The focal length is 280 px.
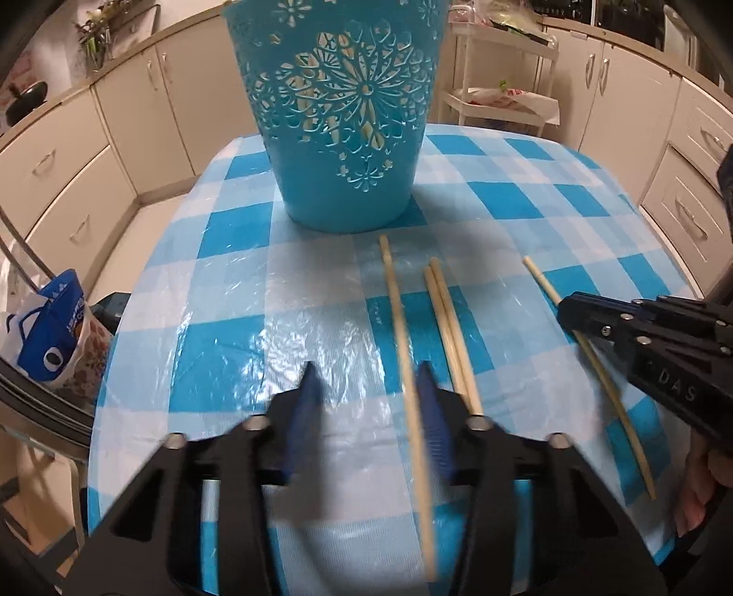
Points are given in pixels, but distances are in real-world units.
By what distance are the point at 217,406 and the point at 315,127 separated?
0.503ft

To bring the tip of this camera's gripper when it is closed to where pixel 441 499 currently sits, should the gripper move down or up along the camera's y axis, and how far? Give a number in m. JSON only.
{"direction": "down", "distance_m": 0.052}

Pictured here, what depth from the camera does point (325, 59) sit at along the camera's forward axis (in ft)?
0.310

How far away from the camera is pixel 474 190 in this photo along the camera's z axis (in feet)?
0.756

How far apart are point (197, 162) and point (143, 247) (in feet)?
1.451

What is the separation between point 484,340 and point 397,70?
149 mm

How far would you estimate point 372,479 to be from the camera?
0.338ft

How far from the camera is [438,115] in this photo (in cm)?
88.5

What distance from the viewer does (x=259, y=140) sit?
309 mm

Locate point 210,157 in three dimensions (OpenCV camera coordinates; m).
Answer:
(-0.674, -0.613, 0.990)

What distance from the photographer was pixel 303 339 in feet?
0.481

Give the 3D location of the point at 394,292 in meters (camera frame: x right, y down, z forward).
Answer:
(0.018, -0.003, 0.164)

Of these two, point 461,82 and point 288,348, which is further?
point 461,82

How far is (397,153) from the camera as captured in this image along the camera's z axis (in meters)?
0.154

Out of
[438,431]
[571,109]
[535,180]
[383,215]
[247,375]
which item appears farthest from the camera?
[571,109]

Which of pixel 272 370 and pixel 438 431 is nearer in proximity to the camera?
pixel 438 431

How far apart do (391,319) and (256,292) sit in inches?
3.30

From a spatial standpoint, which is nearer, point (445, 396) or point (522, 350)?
point (445, 396)

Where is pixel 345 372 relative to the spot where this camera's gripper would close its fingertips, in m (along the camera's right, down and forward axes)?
(-0.009, 0.002, 0.005)

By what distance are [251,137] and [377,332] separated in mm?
333

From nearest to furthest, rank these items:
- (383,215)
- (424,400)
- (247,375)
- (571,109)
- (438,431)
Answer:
(438,431) < (424,400) < (247,375) < (383,215) < (571,109)

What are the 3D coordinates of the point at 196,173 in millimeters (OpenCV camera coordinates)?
(-769, -572, 1035)

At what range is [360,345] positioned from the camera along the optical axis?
5.67 inches

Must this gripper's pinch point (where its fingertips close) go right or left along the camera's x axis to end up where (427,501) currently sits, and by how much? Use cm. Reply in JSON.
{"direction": "right", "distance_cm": 2.8}

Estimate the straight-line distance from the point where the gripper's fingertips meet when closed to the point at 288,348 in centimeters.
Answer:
4.2

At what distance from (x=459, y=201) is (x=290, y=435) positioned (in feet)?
0.707

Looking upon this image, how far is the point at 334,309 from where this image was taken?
0.158 m
